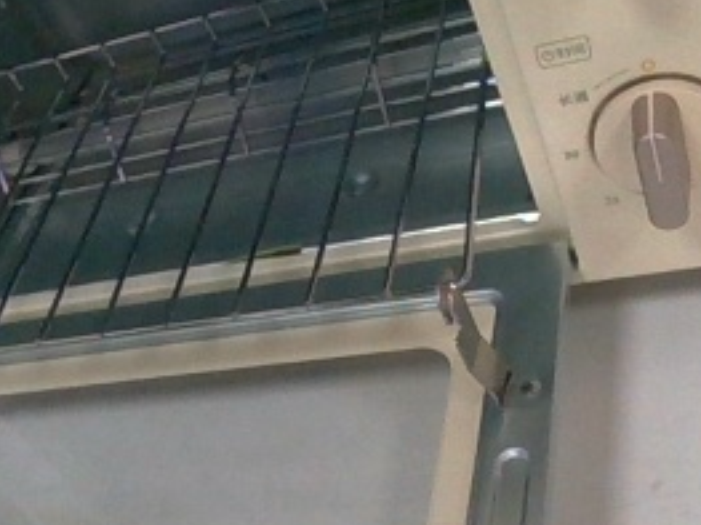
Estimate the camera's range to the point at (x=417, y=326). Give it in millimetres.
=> The camera is 318 mm from the point at (x=417, y=326).
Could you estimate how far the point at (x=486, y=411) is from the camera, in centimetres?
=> Looks like 28.4 cm.
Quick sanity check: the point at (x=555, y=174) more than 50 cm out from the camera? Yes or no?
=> No
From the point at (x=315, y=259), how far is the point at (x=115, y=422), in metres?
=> 0.116 m
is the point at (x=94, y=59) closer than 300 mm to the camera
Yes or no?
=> No
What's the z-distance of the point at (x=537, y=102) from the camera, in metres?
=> The camera is 0.280 m from the point at (x=537, y=102).
